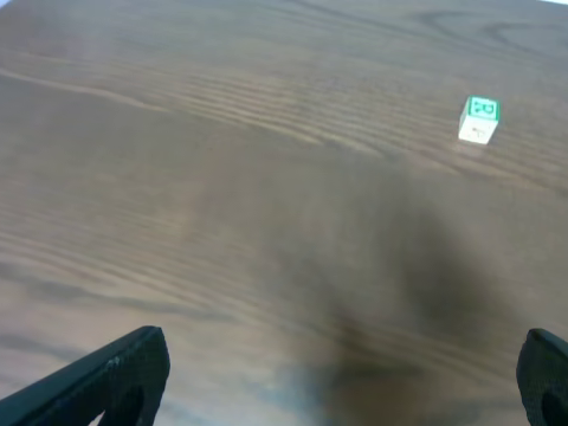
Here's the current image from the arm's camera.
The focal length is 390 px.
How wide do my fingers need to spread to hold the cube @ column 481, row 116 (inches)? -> 1.3 inches.
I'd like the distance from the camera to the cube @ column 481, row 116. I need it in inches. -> 14.1 inches.
